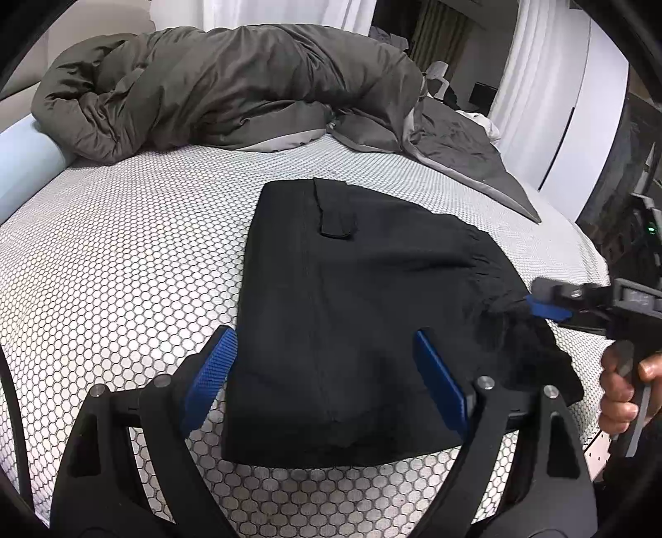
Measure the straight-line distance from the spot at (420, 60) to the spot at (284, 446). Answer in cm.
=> 441.9
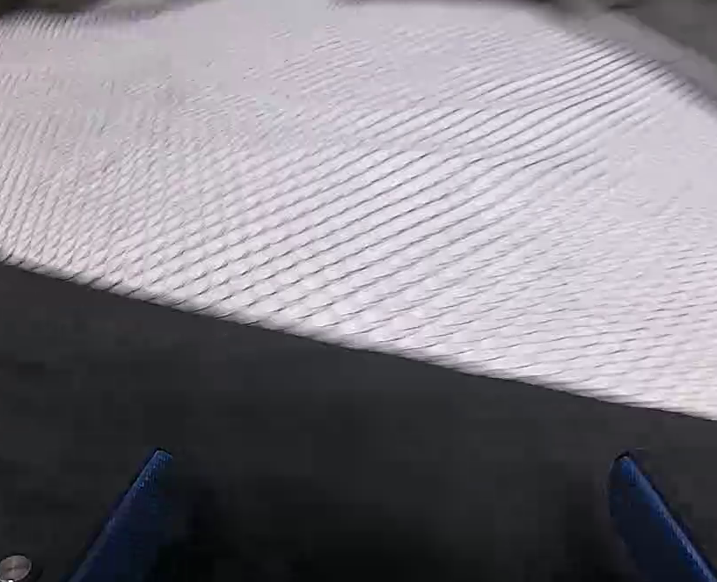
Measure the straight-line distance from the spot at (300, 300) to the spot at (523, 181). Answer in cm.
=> 12.2
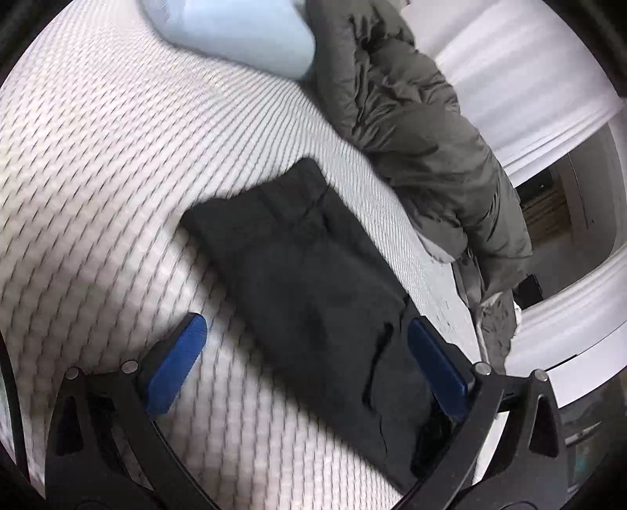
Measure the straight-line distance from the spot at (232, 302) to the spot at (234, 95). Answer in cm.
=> 23.8
